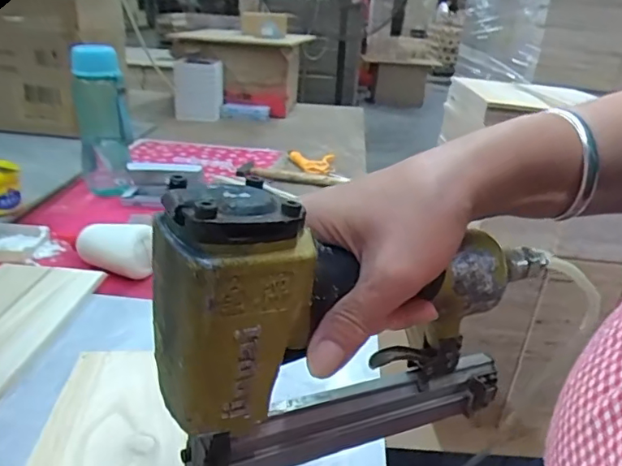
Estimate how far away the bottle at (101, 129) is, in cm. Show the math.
Edges: (92, 43), (113, 196)
True size ~ 25.1 cm
Apparent size = sqrt((113 - 92)**2 + (196 - 43)**2) = 154 px
Focal length ~ 520 px
Distance = focal length * true size / apparent size = 520 * 25.1 / 154 = 84.8 cm
